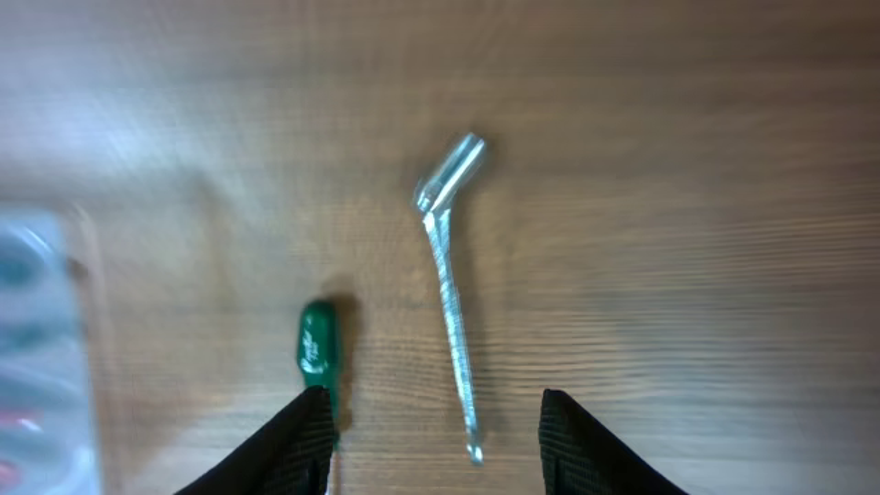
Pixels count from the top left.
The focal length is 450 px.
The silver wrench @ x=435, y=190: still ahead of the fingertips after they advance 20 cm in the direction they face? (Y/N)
N.
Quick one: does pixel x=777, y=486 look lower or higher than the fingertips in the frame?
Lower.
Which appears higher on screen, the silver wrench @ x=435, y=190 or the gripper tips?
The silver wrench @ x=435, y=190.
